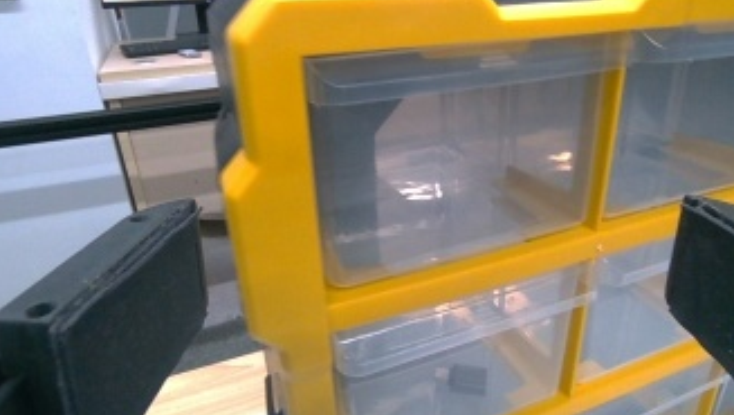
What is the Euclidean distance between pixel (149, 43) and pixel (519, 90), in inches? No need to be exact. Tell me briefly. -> As the crow flies, pixel (149, 43) to pixel (519, 90) is 57 inches.
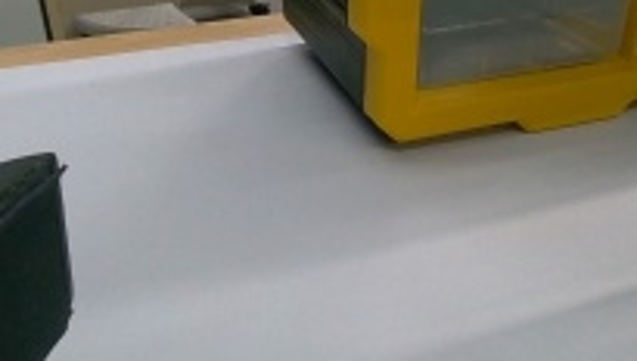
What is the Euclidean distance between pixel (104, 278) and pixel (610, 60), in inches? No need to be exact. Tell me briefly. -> As the crow flies, pixel (104, 278) to pixel (610, 60) is 10 inches.
